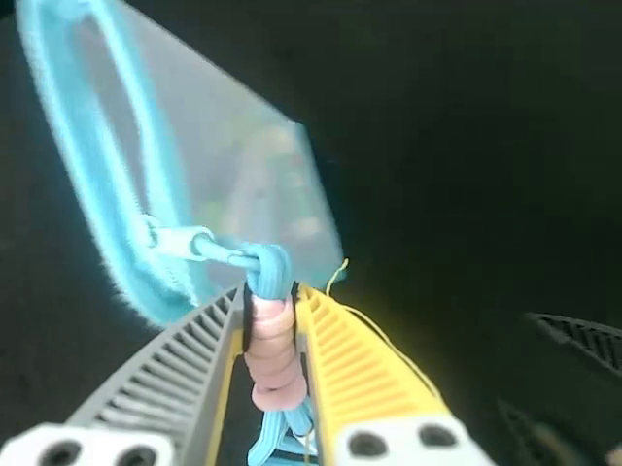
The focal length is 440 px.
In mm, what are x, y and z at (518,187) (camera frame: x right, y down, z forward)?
(163, -29, 331)

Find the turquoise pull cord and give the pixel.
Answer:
(263, 261)

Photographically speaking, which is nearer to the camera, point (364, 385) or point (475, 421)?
point (364, 385)

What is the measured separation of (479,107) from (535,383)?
0.206 meters

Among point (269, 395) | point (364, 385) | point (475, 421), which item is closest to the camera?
point (364, 385)

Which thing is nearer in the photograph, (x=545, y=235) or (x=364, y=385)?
(x=364, y=385)

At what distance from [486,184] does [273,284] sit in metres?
0.255

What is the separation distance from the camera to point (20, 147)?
369 millimetres

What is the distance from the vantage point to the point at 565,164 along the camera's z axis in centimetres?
33.2

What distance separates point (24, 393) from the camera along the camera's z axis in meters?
0.328

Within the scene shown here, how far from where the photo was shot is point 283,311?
13.3cm

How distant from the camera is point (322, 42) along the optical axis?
0.368m

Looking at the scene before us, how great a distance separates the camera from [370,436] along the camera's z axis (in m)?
0.075

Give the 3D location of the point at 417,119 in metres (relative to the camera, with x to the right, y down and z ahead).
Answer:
(0.092, -0.084, 0.348)

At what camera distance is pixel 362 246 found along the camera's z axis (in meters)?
0.332

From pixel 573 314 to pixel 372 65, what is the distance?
0.239 metres

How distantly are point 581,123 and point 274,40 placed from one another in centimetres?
25.0

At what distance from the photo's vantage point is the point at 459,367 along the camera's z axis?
30.9 centimetres
